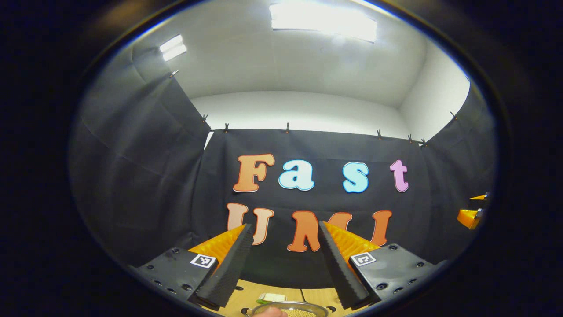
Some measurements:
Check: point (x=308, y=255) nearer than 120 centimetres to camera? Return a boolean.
true

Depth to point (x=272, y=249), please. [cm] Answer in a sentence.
Along the camera's viewing axis, point (x=272, y=249) is 60.4 centimetres out.

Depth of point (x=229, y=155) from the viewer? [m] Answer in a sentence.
The distance between the lens and point (x=229, y=155) is 0.891 metres.

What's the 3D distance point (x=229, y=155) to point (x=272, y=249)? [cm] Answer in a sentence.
From point (x=229, y=155) to point (x=272, y=249) it is 70.5 centimetres.

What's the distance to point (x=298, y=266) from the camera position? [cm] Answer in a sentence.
Seen from the camera, point (x=298, y=266) lies at a depth of 55.7 centimetres.

